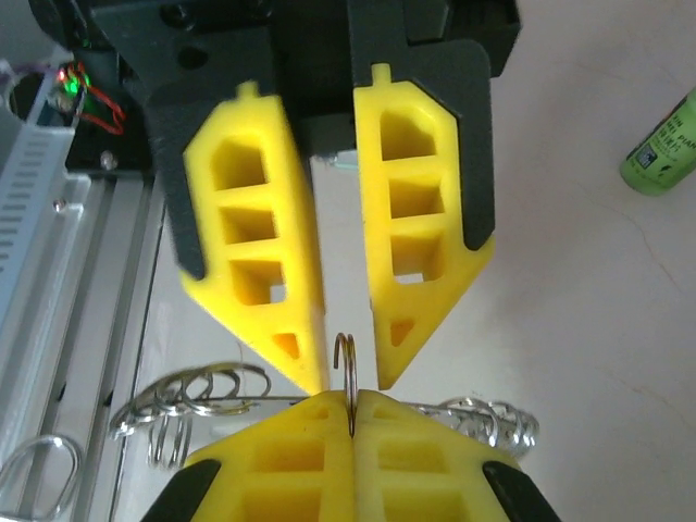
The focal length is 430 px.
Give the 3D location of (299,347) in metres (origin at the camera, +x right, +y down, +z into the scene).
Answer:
(-0.010, 0.018, 0.090)

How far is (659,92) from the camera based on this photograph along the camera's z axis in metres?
0.480

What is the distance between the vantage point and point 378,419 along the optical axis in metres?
0.079

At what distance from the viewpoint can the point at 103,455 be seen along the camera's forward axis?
25.4cm

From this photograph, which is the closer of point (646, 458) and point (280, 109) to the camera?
point (280, 109)

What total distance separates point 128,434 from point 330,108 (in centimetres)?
24.1

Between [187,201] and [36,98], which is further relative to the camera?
[36,98]

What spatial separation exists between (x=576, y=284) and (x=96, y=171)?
40.0cm

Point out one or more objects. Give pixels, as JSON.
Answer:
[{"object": "keyring", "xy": [200, 392]}]

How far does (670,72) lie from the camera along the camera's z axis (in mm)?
501

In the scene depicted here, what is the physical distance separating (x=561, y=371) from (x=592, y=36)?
1.451ft

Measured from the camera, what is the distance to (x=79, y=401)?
26.7 cm

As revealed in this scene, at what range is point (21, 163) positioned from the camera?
1.141 feet

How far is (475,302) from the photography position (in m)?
0.327

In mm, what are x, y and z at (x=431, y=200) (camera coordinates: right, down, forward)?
(18, -13, 92)

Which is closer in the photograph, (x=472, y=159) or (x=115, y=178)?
(x=472, y=159)

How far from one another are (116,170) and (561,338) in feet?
1.222

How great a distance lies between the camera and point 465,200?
0.283ft
